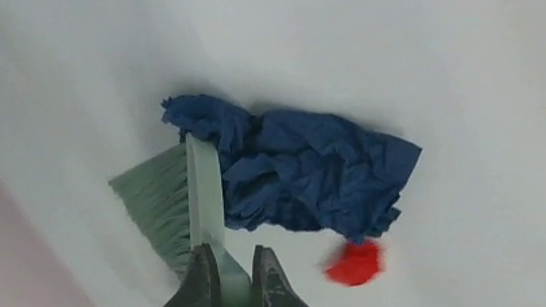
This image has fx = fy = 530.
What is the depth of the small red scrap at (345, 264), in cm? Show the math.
Physical span: about 3.1 cm
Opposite edges: (322, 266), (382, 262)
Span in the image = sqrt((382 - 322)^2 + (266 - 262)^2) = 60 px
Distance from the camera = focal length * physical span / span in the image = 530 * 3.1 / 60 = 27.4 cm
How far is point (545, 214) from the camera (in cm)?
23.3
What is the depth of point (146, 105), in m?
0.25
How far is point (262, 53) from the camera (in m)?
0.22
